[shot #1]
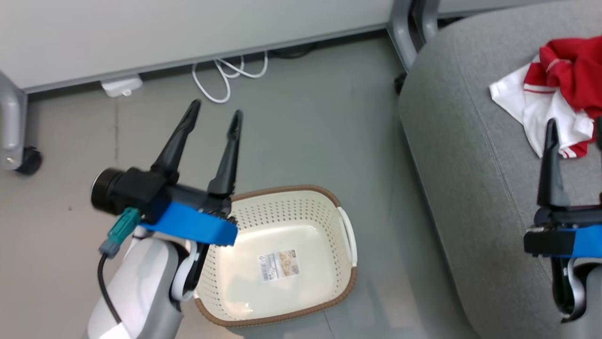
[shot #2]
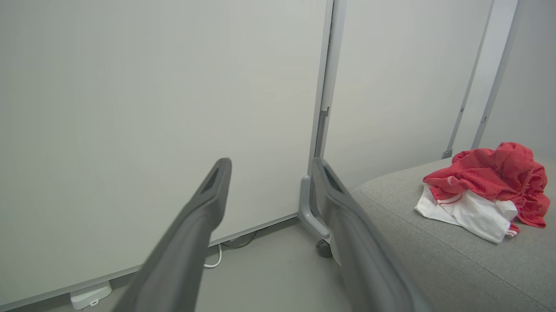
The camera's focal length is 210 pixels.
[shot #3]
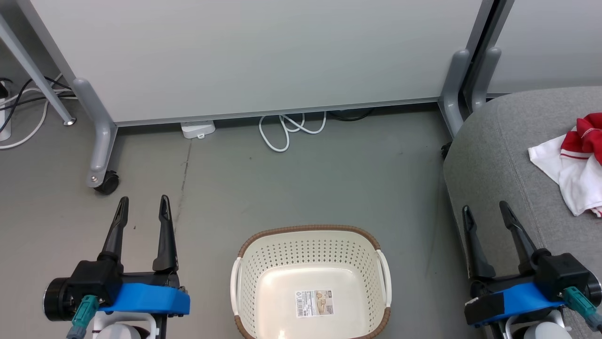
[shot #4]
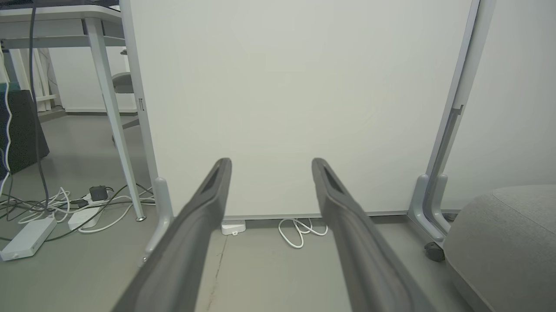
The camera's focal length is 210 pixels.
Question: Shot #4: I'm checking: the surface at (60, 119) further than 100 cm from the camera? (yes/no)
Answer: Yes

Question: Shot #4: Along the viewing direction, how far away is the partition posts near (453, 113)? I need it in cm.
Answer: The camera is 71.9 cm from the partition posts near (453, 113).

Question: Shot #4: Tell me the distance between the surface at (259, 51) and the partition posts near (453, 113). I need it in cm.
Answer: About 68.5 cm apart.

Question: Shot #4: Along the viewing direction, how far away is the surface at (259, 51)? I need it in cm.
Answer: About 60.9 cm.

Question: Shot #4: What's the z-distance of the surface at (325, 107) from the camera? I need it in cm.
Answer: 68.1 cm from the camera.

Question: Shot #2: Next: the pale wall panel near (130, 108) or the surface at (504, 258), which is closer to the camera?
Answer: The surface at (504, 258).

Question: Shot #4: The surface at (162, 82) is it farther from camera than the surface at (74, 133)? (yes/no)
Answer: No

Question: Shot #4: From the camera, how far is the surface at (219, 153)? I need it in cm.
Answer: Maybe 71.4 cm.

